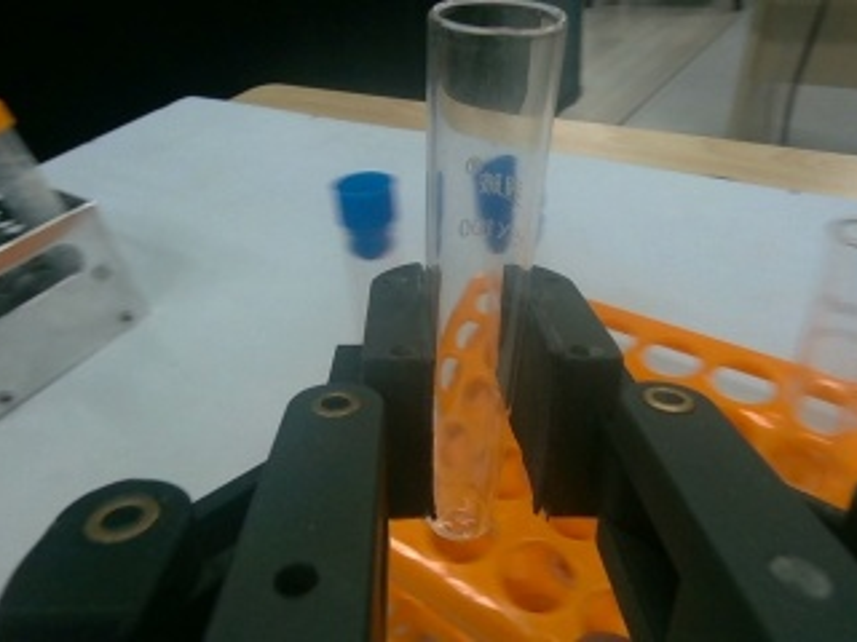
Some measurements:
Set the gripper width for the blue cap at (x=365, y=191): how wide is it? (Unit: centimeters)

1.4 cm

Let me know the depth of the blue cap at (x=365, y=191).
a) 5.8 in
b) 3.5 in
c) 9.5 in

a

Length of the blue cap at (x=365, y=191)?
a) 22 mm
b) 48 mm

a

